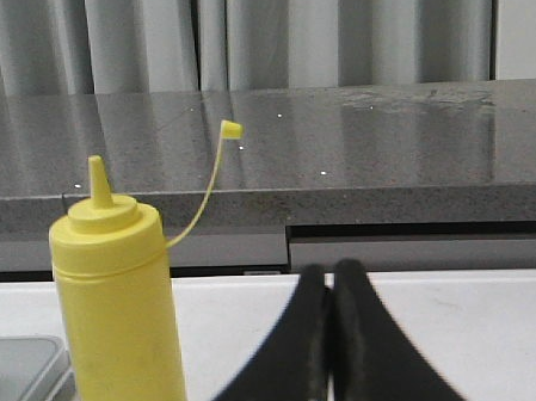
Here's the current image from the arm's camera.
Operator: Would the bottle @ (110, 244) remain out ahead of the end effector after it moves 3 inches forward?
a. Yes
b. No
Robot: a
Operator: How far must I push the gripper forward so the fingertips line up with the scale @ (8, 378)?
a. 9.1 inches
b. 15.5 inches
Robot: a
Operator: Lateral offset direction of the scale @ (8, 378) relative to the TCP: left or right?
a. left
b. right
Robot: a
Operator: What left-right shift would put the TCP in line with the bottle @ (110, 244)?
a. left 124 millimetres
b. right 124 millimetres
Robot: a
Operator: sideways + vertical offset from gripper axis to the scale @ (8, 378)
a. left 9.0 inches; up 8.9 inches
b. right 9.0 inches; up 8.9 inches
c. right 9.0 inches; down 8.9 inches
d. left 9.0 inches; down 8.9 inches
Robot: d
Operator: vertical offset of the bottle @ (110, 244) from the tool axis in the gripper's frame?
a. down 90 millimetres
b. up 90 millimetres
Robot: a
